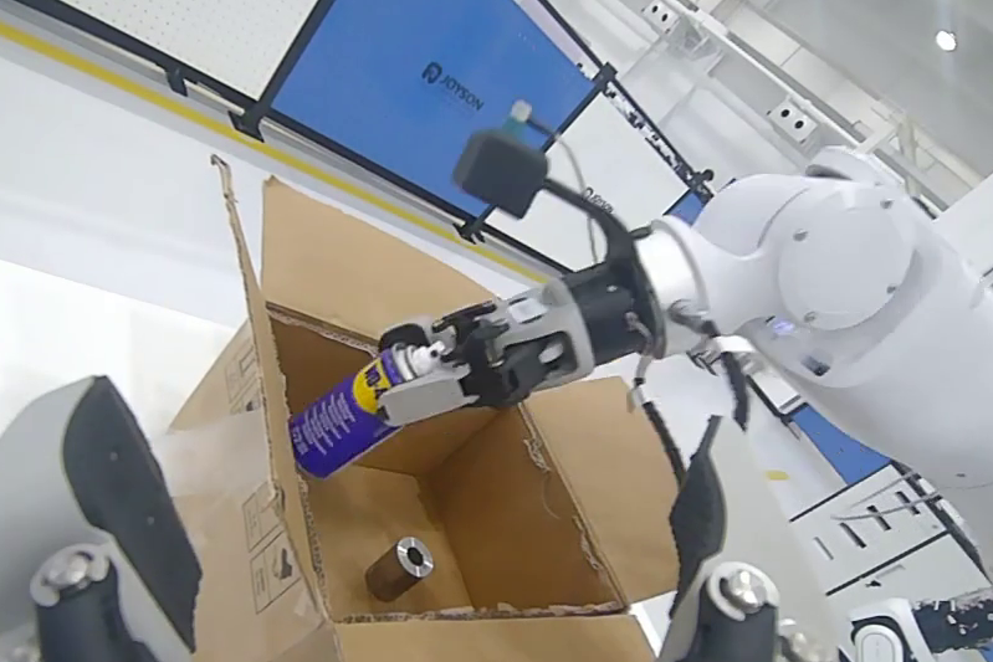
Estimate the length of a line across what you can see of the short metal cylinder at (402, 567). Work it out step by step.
Real size ≈ 6.5 cm
Opposite edges: (371, 595), (425, 547)
Size in the image = √((425 − 371)² + (595 − 547)²) = 72 px
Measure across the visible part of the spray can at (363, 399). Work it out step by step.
Real size ≈ 4.4 cm
Opposite edges: (348, 379), (389, 435)
Size in the image = √((389 − 348)² + (435 − 379)²) = 69 px
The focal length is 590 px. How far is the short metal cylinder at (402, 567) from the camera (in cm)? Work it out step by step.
Depth = focal length × real size ÷ size in the image = 590 × 6.5 ÷ 72 = 53.3 cm
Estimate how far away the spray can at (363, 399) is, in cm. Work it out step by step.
Depth = focal length × real size ÷ size in the image = 590 × 4.4 ÷ 69 = 37.6 cm
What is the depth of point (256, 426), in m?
0.378
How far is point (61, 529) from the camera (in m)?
0.080
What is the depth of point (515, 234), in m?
3.642
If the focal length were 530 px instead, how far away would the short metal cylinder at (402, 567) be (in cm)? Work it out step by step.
Depth = focal length × real size ÷ size in the image = 530 × 6.5 ÷ 72 = 47.8 cm
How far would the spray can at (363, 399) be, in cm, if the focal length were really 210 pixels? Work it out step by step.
Depth = focal length × real size ÷ size in the image = 210 × 4.4 ÷ 69 = 13.4 cm
